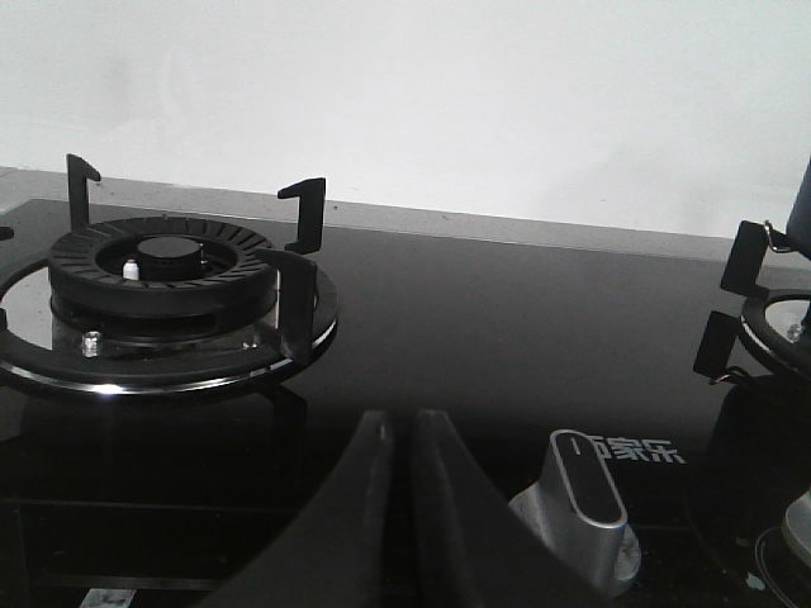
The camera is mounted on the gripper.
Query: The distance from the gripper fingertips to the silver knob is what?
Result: Roughly 8.4 cm.
